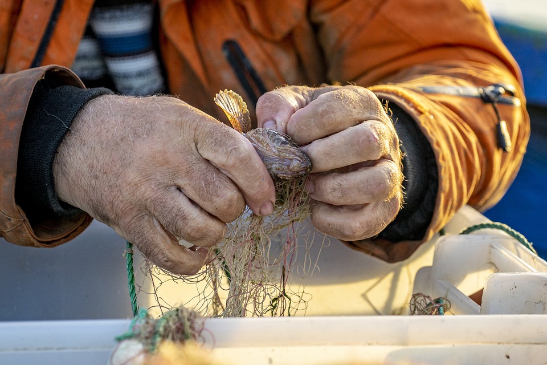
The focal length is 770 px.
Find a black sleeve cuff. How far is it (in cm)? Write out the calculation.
Position in the image: (45, 146)
Edges: (31, 220), (61, 85)
Size in pixels = √((61 - 31)² + (220 - 85)²) = 138 px
Real size ≈ 7.9 cm
Depth = focal length · real size / size in pixels = 770 · 7.9 / 138 = 44.1 cm
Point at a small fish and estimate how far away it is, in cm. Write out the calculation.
Position in the image: (265, 140)
Edges: (217, 93), (303, 175)
Size in pixels = √((303 - 217)² + (175 - 93)²) = 119 px
Real size ≈ 6.6 cm
Depth = focal length · real size / size in pixels = 770 · 6.6 / 119 = 42.7 cm
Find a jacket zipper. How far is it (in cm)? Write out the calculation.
Position in the image: (487, 97)
Edges: (417, 87), (506, 124)
Size in pixels = √((506 - 417)² + (124 - 87)²) = 96 px
Real size ≈ 7.1 cm
Depth = focal length · real size / size in pixels = 770 · 7.1 / 96 = 56.9 cm
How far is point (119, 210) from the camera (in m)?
0.419
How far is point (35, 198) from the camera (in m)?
0.446
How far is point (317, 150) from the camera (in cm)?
42.8
